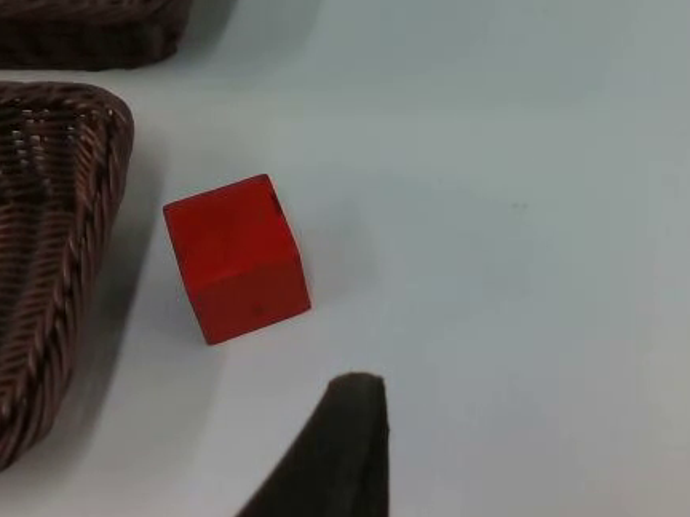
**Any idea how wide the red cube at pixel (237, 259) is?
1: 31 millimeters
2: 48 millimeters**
2

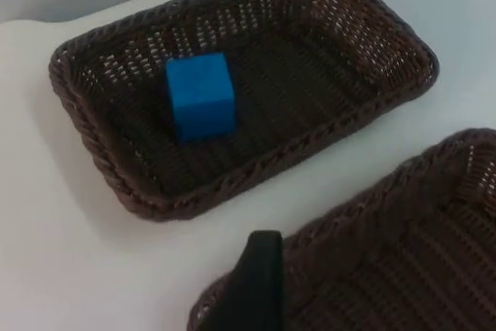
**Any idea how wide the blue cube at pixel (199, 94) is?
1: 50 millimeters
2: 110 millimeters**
1

